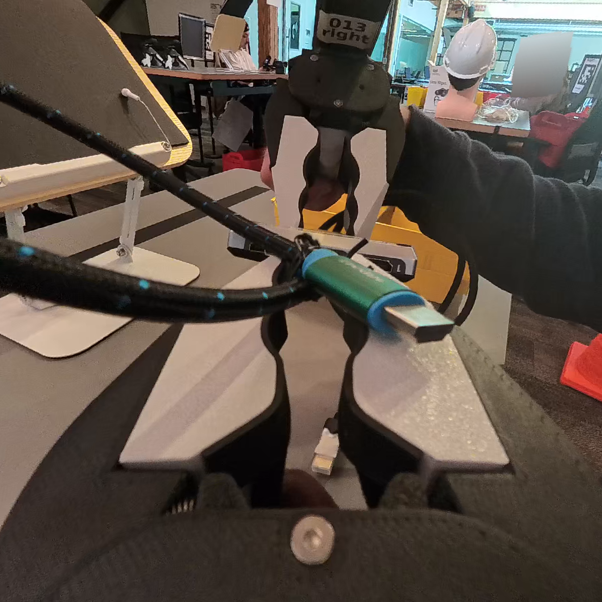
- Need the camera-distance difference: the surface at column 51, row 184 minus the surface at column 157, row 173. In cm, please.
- about 19.3 cm
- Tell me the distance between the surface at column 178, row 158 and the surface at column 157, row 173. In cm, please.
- about 36.9 cm
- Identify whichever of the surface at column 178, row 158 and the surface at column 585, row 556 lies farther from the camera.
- the surface at column 178, row 158
